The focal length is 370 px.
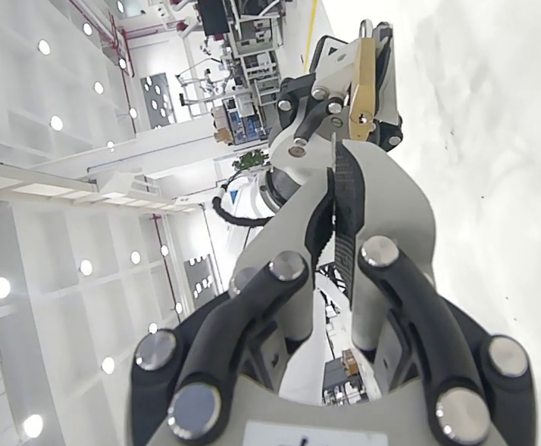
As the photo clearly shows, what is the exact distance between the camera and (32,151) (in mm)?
3995

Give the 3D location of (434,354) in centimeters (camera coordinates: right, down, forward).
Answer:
(3.0, 2.4, 6.7)

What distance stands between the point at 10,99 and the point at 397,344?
480.2 cm

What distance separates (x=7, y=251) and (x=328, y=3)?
4.043 m

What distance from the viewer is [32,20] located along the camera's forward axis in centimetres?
426.5

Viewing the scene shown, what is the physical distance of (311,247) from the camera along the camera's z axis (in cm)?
9.8

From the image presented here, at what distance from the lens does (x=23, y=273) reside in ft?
12.074

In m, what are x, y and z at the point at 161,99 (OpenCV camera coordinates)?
(-1.786, -2.016, 5.947)

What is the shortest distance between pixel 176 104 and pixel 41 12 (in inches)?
84.05

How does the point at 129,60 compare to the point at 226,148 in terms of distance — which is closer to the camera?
the point at 226,148

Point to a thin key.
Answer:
(332,157)

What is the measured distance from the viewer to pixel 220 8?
12.696 feet

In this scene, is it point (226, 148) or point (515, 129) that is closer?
point (515, 129)

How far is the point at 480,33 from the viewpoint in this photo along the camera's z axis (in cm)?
21.6

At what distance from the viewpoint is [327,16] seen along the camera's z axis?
51.8cm

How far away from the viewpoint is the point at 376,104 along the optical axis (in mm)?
190

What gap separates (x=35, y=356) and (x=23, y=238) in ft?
3.622

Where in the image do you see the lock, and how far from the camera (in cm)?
(367,85), 17.0 cm

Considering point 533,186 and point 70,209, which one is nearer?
point 533,186
